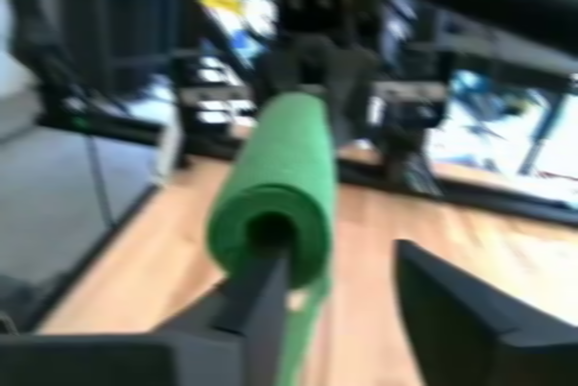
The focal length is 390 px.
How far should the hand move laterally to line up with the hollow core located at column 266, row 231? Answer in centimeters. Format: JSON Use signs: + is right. {"right_cm": -2.2}
